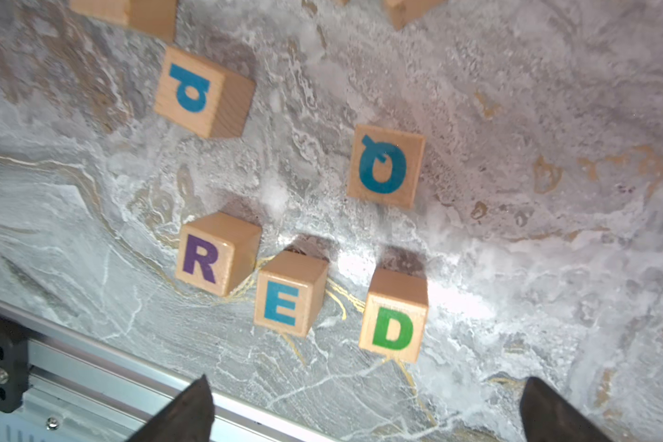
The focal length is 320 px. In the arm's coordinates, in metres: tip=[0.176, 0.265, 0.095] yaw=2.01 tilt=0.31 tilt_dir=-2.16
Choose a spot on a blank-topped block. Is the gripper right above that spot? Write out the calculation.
Blank-topped block: pixel (394, 317)
Spot straight below the gripper: (383, 307)
Offset right in the picture ≈ 0.005 m
Offset up in the picture ≈ -0.005 m
Picture right, in the arm's axes = (cos(yaw), sin(yaw)) = (cos(2.01), sin(2.01)) = (-0.425, 0.905)
Picture up, in the arm's axes = (-sin(yaw), cos(yaw)) = (-0.905, -0.425)
Move = offset right × picture right + offset up × picture up = 0.005 × (-0.425, 0.905) + (-0.005) × (-0.905, -0.425) = (0.002, 0.007) m
Target = tip + move = (0.176, 0.265) + (0.002, 0.007) = (0.178, 0.272) m
Length of the move = √(0.002² + 0.007²) = 0.007 m
Lined up (within 0.02 m)? 0.007 < 0.02, so yes
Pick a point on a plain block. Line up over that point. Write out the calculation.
Plain block: pixel (291, 282)
Spot straight below the gripper: (383, 307)
Offset right in the picture ≈ -0.045 m
Offset up in the picture ≈ 0.008 m
Picture right, in the arm's axes = (cos(yaw), sin(yaw)) = (cos(2.01), sin(2.01)) = (-0.425, 0.905)
Picture up, in the arm's axes = (-sin(yaw), cos(yaw)) = (-0.905, -0.425)
Move = offset right × picture right + offset up × picture up = -0.045 × (-0.425, 0.905) + 0.008 × (-0.905, -0.425) = (0.012, -0.044) m
Target = tip + move = (0.176, 0.265) + (0.012, -0.044) = (0.188, 0.221) m
Length of the move = √(0.012² + (-0.044)²) = 0.046 m
Already lined up (within 0.02 m)? 0.046 ≥ 0.02, so no
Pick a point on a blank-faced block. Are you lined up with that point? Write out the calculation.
Blank-faced block: pixel (219, 241)
Spot straight below the gripper: (383, 307)
Offset right in the picture ≈ -0.082 m
Offset up in the picture ≈ 0.026 m
Picture right, in the arm's axes = (cos(yaw), sin(yaw)) = (cos(2.01), sin(2.01)) = (-0.425, 0.905)
Picture up, in the arm's axes = (-sin(yaw), cos(yaw)) = (-0.905, -0.425)
Move = offset right × picture right + offset up × picture up = -0.082 × (-0.425, 0.905) + 0.026 × (-0.905, -0.425) = (0.011, -0.085) m
Target = tip + move = (0.176, 0.265) + (0.011, -0.085) = (0.187, 0.180) m
Length of the move = √(0.011² + (-0.085)²) = 0.086 m
Lined up (within 0.02 m)? 0.086 ≥ 0.02, so no
